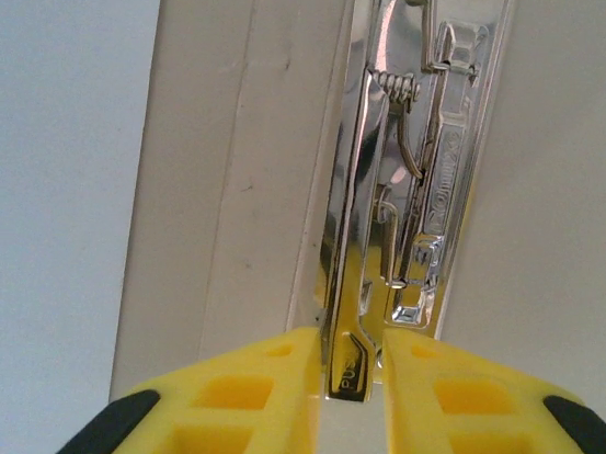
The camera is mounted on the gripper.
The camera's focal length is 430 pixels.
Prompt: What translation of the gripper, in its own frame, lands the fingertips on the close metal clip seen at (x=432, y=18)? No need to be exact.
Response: Right by 2 centimeters, then up by 6 centimeters, then forward by 3 centimeters.

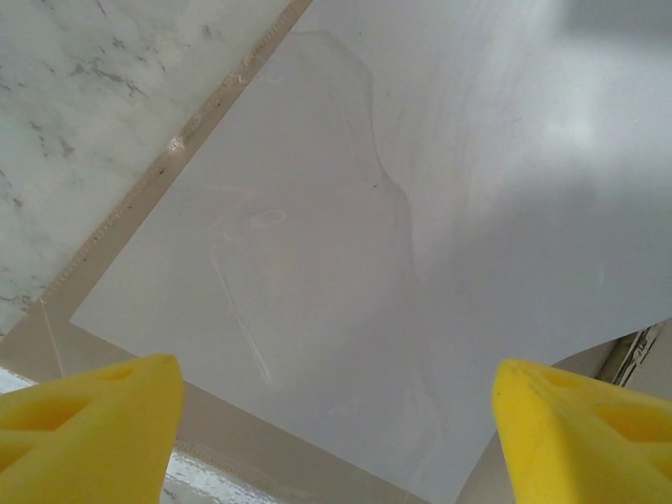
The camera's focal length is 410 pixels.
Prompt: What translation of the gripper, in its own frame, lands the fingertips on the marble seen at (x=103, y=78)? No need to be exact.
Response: Left by 8 centimeters, then up by 6 centimeters, then forward by 8 centimeters.

